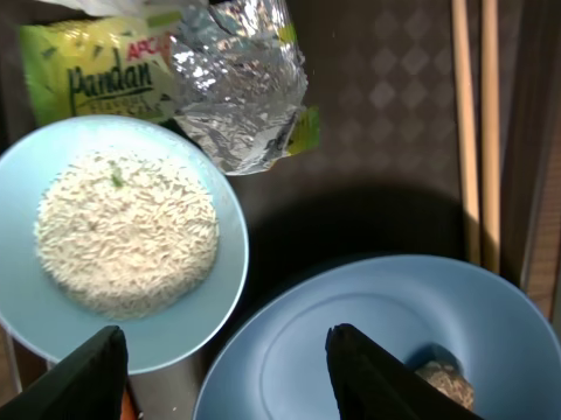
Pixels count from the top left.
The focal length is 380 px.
* **the large blue round plate at (424,302) lateral side:** Right
